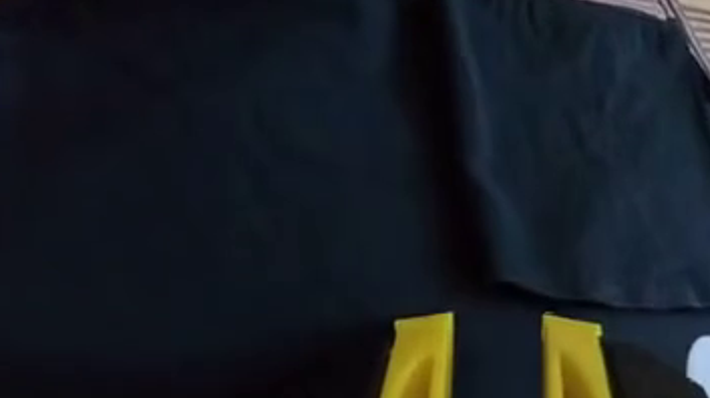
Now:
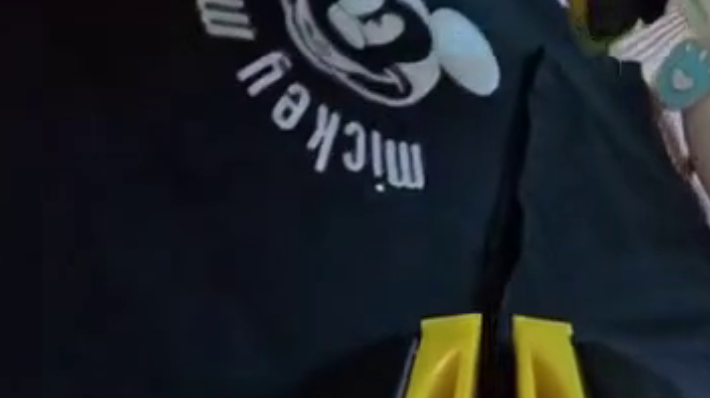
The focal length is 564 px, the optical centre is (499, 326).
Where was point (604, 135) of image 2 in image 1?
out of view
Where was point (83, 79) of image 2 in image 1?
out of view
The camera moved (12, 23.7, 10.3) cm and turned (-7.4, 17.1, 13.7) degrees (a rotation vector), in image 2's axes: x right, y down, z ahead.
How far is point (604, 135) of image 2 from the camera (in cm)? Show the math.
In image 1: out of view, so can't triangulate
Depth ≈ 51.1 cm
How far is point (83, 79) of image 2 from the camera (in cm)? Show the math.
In image 1: out of view, so can't triangulate
Depth ≈ 18.3 cm
